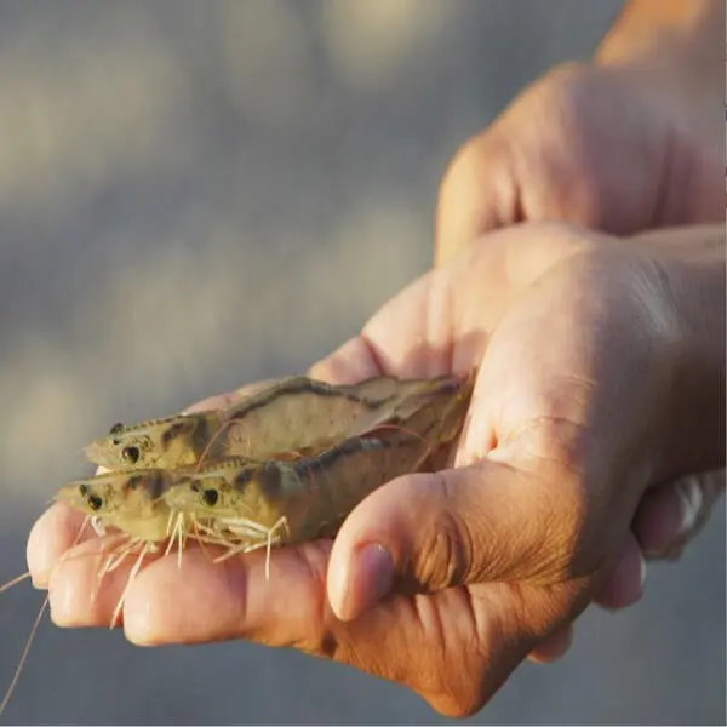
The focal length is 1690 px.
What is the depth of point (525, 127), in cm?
48.0
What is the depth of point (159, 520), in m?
0.344
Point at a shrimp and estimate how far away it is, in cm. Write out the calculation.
Pixel: (261, 423)
Edge pixels: (90, 456), (453, 379)
Span in pixels = sqrt((453 - 90)**2 + (456 - 379)**2) = 371 px
Actual span ~ 8.5 cm
Distance = focal length * actual span / span in pixels = 1690 * 8.5 / 371 = 38.7 cm
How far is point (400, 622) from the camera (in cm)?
33.2
